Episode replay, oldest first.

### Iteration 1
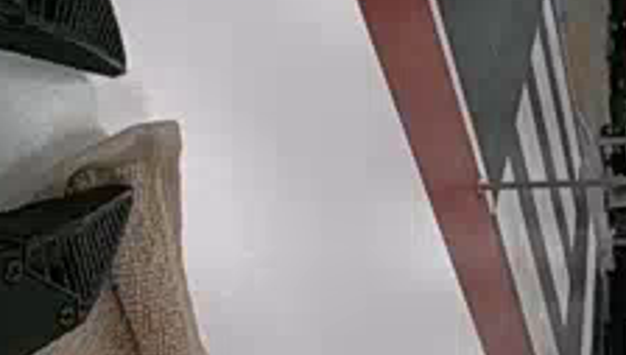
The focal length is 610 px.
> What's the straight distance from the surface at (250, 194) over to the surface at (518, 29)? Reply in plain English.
About 4.8 m, straight-line.
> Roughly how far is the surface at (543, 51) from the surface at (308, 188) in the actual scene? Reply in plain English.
I get 5.5 m.
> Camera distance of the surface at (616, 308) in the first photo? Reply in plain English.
Depth: 8.2 m.

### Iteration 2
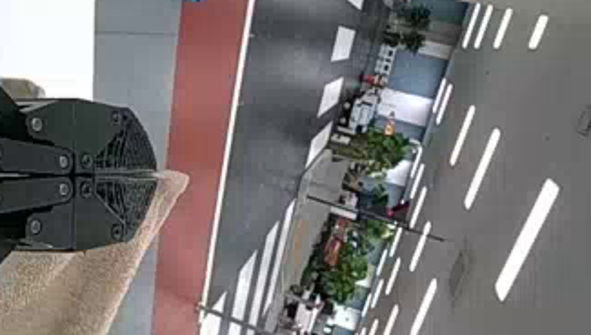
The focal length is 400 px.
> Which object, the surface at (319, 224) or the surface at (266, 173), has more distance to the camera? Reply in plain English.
The surface at (319, 224), I'd say.
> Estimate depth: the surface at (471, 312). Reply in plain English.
Approximately 4.6 m.
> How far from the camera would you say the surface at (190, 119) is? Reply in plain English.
2.4 m.

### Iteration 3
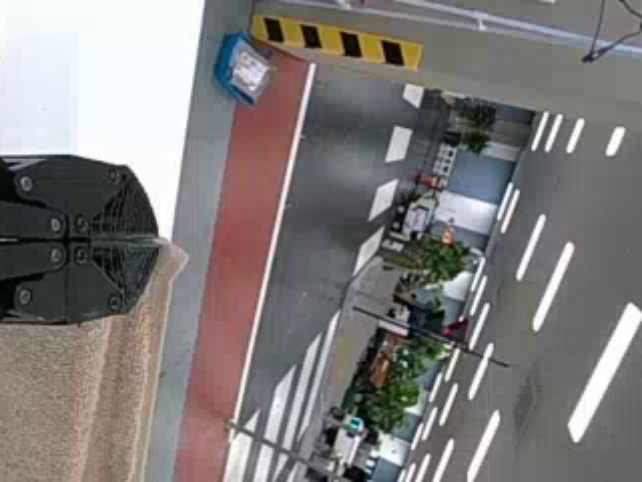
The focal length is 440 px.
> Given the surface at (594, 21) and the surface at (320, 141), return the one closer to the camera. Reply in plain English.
Going with the surface at (594, 21).

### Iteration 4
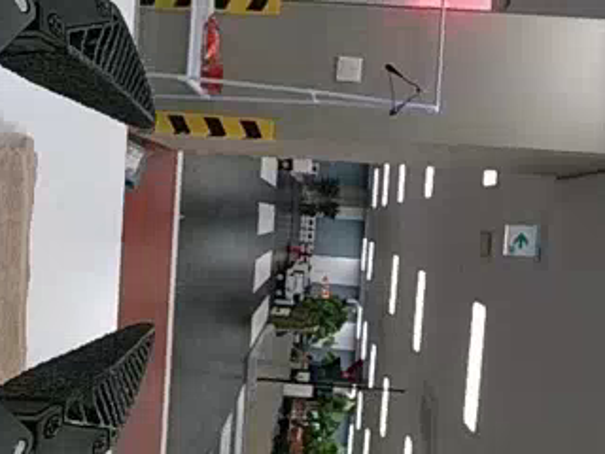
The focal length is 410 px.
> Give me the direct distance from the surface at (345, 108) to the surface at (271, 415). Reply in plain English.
Close to 9.1 m.
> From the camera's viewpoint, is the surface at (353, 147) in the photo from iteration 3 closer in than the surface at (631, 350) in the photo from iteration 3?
No
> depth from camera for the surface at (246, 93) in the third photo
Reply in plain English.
Roughly 2.0 m.
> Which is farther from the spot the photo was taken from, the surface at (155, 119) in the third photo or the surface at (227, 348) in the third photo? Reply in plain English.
the surface at (227, 348) in the third photo
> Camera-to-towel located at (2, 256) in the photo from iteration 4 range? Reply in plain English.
Close to 0.4 m.
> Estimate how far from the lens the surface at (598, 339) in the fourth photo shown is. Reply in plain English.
Looks like 2.3 m.
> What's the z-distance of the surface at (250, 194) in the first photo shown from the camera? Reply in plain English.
About 0.3 m from the camera.
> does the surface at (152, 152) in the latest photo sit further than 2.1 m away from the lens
Yes
